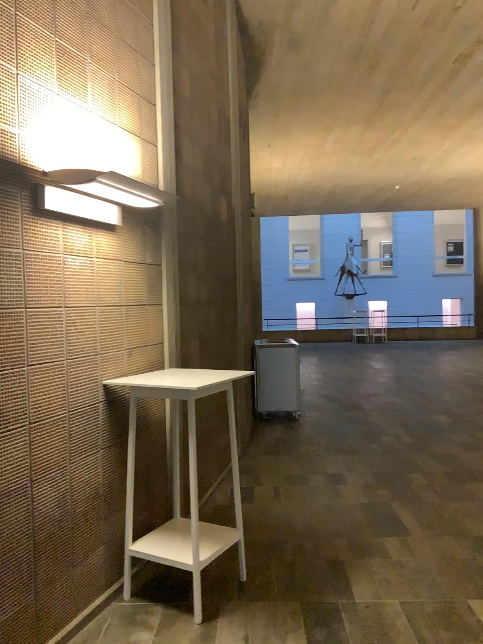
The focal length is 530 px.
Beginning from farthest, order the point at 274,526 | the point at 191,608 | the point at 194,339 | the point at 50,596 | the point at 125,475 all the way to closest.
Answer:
the point at 194,339
the point at 274,526
the point at 125,475
the point at 191,608
the point at 50,596

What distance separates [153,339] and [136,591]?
56.6 inches

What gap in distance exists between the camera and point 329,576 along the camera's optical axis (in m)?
3.01

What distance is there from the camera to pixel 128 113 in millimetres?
3100

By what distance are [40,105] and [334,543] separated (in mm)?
2997

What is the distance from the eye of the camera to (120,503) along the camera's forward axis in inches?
117

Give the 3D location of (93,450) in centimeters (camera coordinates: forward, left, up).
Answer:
(276, 76, -70)

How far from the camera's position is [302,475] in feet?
15.4

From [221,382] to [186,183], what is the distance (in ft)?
6.19

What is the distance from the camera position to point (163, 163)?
11.3 feet

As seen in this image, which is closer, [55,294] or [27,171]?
[27,171]

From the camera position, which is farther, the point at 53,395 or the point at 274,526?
the point at 274,526

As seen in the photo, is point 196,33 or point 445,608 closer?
point 445,608

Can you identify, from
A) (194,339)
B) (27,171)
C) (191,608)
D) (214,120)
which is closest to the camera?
(27,171)

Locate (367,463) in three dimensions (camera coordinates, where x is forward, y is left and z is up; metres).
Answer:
(4.99, -1.18, -1.38)

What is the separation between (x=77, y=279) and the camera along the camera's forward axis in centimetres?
266

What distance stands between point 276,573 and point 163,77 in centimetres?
314

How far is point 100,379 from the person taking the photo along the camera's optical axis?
282 cm

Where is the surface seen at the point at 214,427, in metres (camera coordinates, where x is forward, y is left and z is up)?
(4.43, 0.22, -0.93)

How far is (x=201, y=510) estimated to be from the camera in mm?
3646

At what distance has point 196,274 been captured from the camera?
428cm

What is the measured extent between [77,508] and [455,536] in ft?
7.94

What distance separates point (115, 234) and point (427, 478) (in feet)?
11.0
